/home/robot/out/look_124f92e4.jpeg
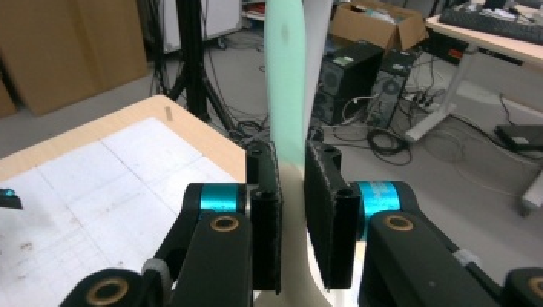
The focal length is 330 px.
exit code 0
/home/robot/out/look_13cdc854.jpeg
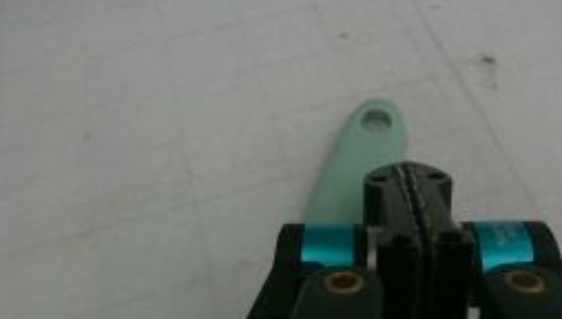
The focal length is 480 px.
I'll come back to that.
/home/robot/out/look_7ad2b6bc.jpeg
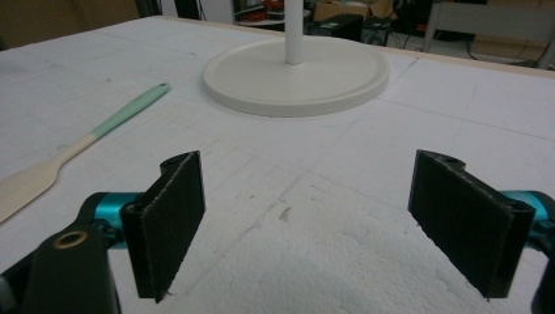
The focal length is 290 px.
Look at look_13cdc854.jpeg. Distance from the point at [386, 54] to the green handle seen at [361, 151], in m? Straight line: 0.05 m.
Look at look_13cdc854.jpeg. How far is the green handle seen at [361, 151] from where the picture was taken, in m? Around 0.11 m.
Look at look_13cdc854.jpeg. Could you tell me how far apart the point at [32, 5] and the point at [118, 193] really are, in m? Close to 0.08 m.
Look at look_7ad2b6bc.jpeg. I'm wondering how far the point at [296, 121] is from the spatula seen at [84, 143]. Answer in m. I'd say 0.17 m.
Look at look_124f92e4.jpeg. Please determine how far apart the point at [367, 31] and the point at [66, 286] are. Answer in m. Around 2.44 m, point to point.
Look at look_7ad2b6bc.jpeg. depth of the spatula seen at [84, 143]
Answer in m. Roughly 0.23 m from the viewpoint.
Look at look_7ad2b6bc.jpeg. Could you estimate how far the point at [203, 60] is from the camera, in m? Roughly 0.38 m from the viewpoint.
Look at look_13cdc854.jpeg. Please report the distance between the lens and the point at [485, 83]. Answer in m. I'd estimate 0.13 m.
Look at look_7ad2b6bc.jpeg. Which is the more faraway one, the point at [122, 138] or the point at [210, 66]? It would be the point at [210, 66].
